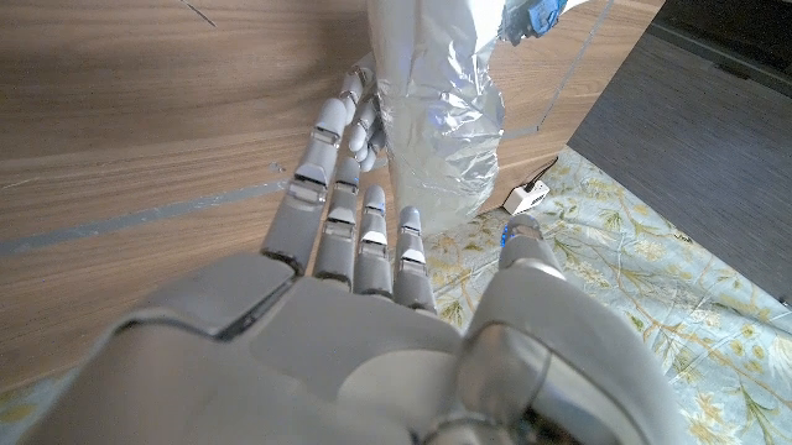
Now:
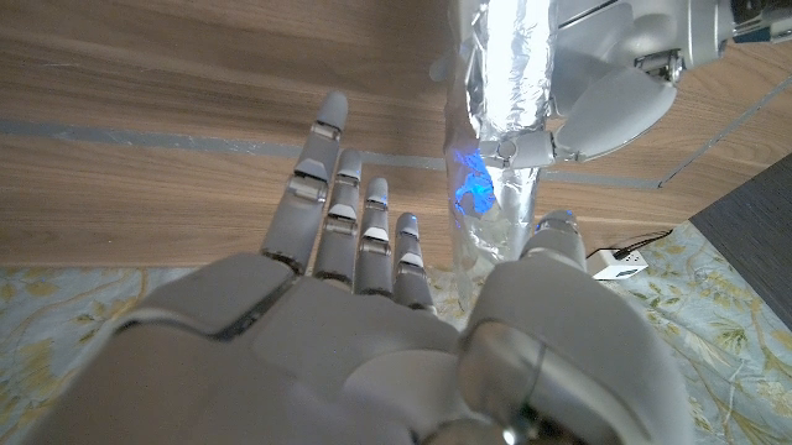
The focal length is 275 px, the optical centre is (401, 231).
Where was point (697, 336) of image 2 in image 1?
[593, 228]
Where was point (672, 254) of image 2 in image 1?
[563, 174]
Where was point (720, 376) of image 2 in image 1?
[611, 249]
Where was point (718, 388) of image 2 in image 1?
[610, 258]
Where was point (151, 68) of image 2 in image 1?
[112, 160]
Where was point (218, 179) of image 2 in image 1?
[188, 238]
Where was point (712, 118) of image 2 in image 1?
[553, 72]
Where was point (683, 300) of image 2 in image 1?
[579, 206]
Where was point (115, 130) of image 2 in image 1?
[81, 225]
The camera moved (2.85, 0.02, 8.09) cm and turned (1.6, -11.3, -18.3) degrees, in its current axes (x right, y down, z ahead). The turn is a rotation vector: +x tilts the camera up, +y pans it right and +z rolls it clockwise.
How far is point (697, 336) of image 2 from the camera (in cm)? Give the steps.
In image 1: (593, 228)
Lens distortion: small
Corrected for the turn = (593, 228) rotated by (-1.6, 11.3, 18.3) degrees = (675, 317)
Disparity in x = 675 - 697 = -22 px
Pixels from centre = 675 - 401 = 274 px
Depth = (focal length × move right - pixels from centre × move ahead) / disparity = (275 × 2.85 - 274 × 8.09) / (-22) = (783.75 - 2216.66) / (-22) = -1432.91 / (-22) = 65.1 cm
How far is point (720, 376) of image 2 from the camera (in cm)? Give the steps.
In image 1: (611, 249)
Lens distortion: small, but non-square pixels can throw off triangulation
Depth ≈ 57.7 cm
